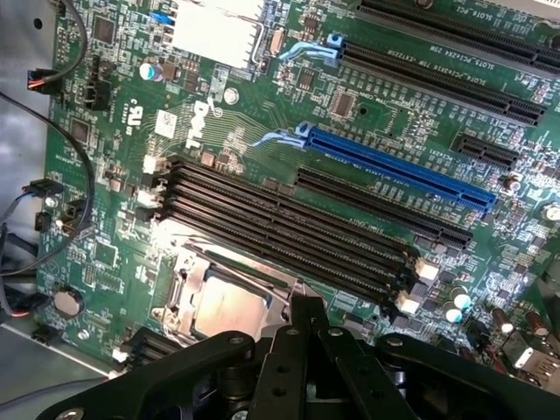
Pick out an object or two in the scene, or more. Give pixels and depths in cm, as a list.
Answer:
- green motherboard (219, 114): 18.1 cm
- pale silvery square cpu (228, 309): 20.7 cm

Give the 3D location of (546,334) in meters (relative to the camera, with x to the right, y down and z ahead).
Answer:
(0.133, 0.060, 0.170)

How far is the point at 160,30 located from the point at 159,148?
0.199 feet

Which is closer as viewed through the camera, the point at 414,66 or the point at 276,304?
the point at 414,66

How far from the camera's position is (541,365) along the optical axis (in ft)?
0.54

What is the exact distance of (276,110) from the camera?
174 millimetres

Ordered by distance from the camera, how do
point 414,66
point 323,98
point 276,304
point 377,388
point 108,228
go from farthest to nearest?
1. point 108,228
2. point 276,304
3. point 323,98
4. point 414,66
5. point 377,388

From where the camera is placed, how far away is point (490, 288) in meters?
0.18

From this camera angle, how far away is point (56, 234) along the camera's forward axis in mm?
230

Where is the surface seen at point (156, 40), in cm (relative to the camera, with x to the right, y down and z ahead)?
(-6.4, -9.0, 17.7)

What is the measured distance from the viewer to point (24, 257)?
26.5 centimetres

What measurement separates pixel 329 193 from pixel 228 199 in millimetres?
55

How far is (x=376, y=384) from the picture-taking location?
0.08 meters

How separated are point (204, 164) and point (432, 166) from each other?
0.388 feet

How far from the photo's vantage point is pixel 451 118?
0.16 metres

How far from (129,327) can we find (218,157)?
14.2 centimetres

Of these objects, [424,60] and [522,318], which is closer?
[424,60]

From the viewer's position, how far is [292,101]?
0.560ft
